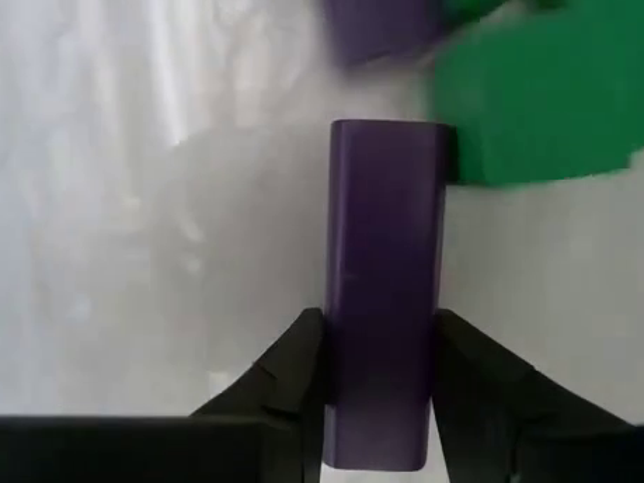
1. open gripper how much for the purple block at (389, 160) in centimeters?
About 2.1 cm, judging by the image.
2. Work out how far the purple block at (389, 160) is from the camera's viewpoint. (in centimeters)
8.5 cm or so.
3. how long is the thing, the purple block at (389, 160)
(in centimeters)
I'd say 6.7 cm.
